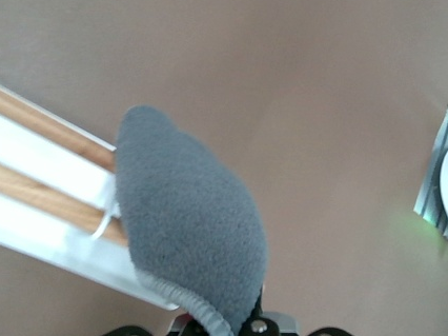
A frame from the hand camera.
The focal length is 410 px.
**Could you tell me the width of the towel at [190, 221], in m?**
0.051 meters.

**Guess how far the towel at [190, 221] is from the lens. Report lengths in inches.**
5.7 inches.

